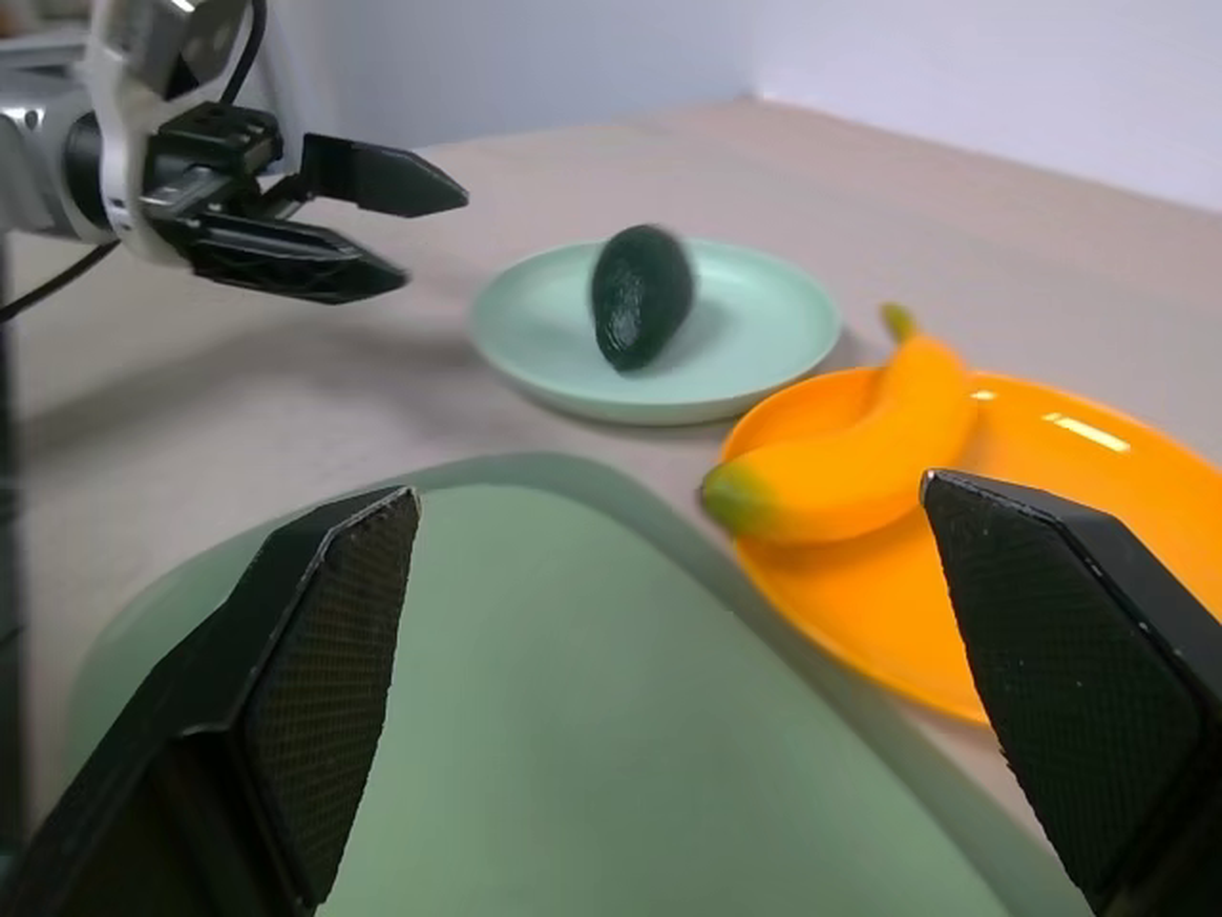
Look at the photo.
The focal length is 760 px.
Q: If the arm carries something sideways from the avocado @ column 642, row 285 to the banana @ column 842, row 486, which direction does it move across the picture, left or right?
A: Right
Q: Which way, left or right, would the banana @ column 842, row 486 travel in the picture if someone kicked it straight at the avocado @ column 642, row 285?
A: Left
